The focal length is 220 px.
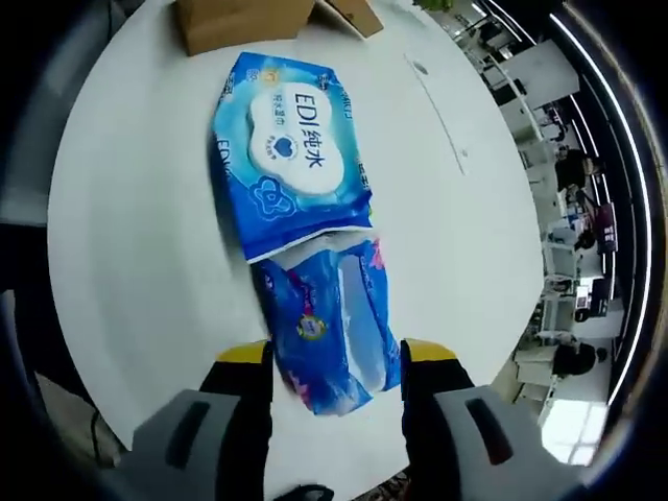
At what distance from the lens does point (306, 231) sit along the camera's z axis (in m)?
0.14

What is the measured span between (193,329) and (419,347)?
0.523 feet

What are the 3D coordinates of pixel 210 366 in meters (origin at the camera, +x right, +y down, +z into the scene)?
(-0.102, 0.098, 0.140)

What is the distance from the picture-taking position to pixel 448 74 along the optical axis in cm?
38.8

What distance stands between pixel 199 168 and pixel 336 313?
0.518ft

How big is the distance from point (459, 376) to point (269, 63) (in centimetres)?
25.3

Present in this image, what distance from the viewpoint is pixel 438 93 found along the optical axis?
13.03 inches

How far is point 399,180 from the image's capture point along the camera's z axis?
0.793 feet

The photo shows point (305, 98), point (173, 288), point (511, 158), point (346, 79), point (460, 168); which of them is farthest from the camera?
point (511, 158)

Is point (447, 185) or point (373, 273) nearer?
point (373, 273)

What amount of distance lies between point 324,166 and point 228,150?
7.3 centimetres

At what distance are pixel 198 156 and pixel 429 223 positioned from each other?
0.26m

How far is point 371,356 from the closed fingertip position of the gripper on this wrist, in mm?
24

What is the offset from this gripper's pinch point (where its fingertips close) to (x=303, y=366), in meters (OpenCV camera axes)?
(-0.033, 0.025, 0.004)

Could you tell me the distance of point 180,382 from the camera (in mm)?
124

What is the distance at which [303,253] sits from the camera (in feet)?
0.45

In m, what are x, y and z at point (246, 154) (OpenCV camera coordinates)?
(-0.061, -0.064, 0.135)

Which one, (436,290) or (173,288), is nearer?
(173,288)

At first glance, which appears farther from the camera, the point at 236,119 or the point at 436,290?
the point at 436,290

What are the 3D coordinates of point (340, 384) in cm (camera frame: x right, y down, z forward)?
(0.4, 9.0, 12.4)

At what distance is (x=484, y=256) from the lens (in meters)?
0.32

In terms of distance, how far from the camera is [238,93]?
0.14m

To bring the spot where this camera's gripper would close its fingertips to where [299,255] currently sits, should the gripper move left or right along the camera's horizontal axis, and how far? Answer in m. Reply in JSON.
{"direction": "left", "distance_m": 0.034}

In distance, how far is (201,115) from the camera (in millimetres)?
152

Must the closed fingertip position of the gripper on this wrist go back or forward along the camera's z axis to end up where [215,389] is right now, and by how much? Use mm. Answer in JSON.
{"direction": "back", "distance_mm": 69}

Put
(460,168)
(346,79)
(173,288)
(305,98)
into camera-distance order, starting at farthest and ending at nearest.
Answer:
(460,168), (346,79), (305,98), (173,288)

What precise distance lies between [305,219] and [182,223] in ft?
0.33
